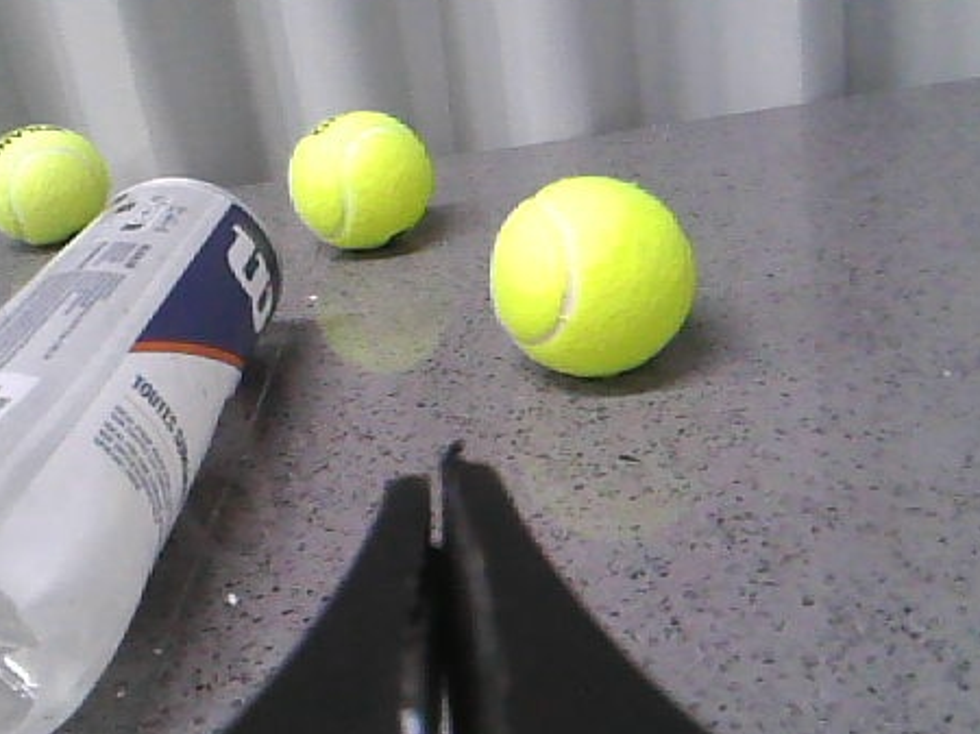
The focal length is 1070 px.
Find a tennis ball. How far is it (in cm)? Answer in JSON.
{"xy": [593, 275], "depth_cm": 33.1}
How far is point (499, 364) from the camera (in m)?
0.380
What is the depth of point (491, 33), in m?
0.656
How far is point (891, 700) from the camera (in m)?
0.217
